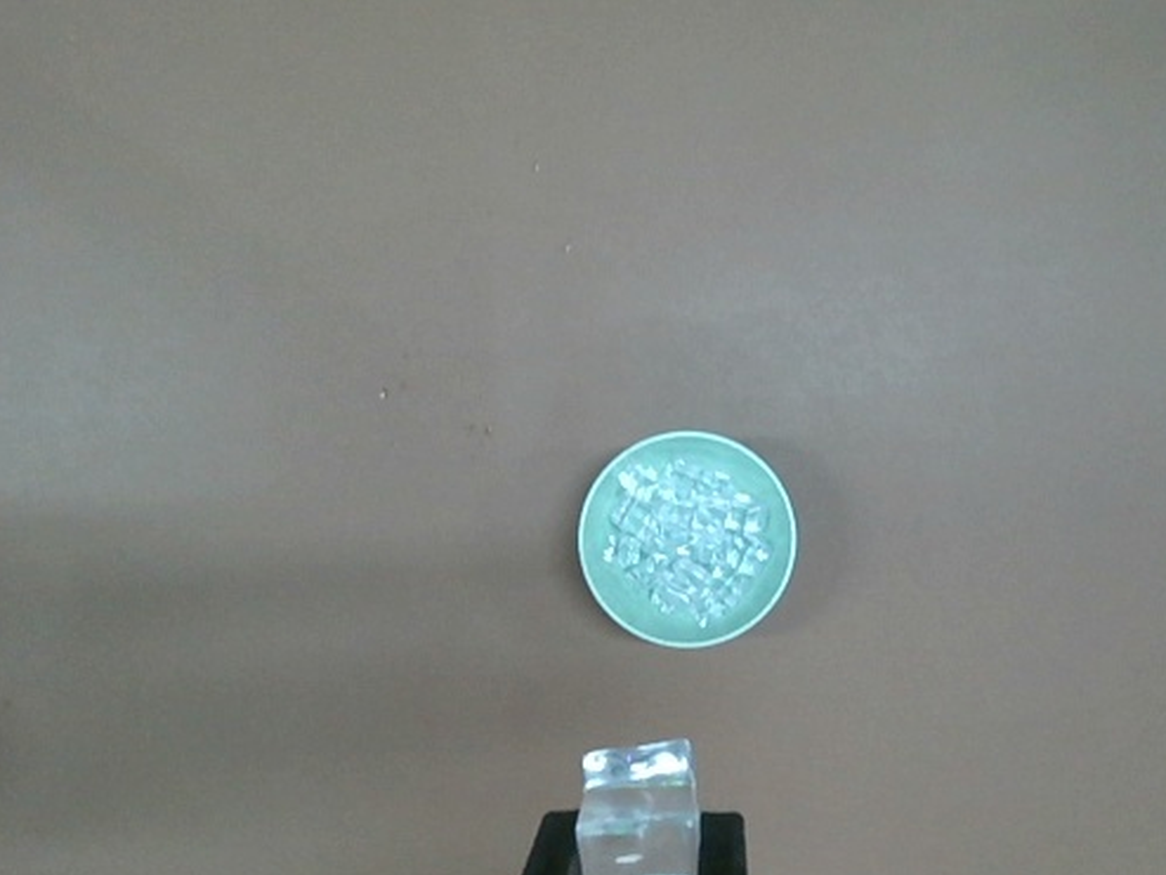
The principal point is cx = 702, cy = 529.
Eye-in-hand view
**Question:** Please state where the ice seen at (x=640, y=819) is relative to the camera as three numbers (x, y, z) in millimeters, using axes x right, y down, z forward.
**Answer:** (-10, 48, 151)

